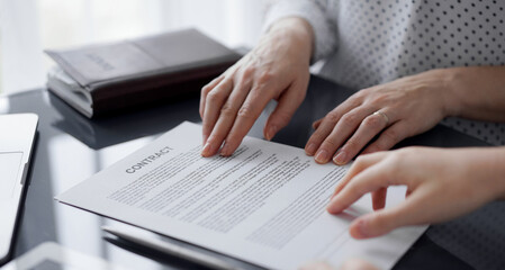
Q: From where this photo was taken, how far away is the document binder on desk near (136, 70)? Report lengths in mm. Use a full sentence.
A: Measured from the camera, the document binder on desk near (136, 70) is 867 millimetres away.
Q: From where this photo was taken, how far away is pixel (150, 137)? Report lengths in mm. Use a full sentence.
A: Measured from the camera, pixel (150, 137) is 808 millimetres away.
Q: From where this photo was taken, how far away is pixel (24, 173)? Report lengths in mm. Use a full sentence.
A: Measured from the camera, pixel (24, 173) is 728 millimetres away.
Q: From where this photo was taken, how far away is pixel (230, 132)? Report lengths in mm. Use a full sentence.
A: Measured from the camera, pixel (230, 132) is 782 millimetres away.
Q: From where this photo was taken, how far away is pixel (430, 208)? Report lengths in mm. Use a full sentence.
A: Measured from the camera, pixel (430, 208) is 639 millimetres away.
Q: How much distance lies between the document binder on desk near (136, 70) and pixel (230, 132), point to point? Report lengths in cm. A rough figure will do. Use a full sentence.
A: Measured point to point, the document binder on desk near (136, 70) and pixel (230, 132) are 14 centimetres apart.
